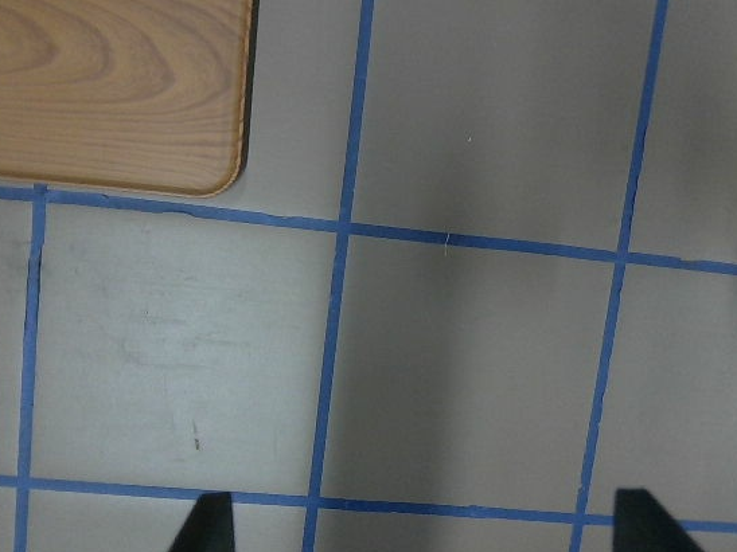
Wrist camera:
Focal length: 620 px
(1) Point [576, 82] — depth? No need to be exact.
Solution: 20 inches
(2) i need the depth for point [490, 219]
No need to be exact.
Solution: 21 inches
(3) Give me the depth of point [480, 7]. No need to be exact.
Solution: 20 inches
